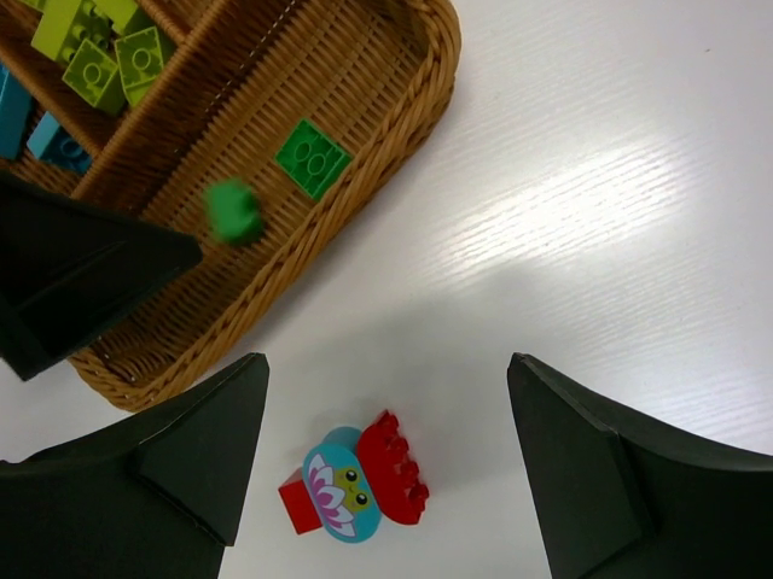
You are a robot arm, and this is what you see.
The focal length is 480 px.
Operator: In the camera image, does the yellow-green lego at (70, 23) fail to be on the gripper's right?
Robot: yes
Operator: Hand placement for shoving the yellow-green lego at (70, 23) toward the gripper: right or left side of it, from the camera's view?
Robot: left
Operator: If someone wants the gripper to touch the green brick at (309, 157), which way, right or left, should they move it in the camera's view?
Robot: left
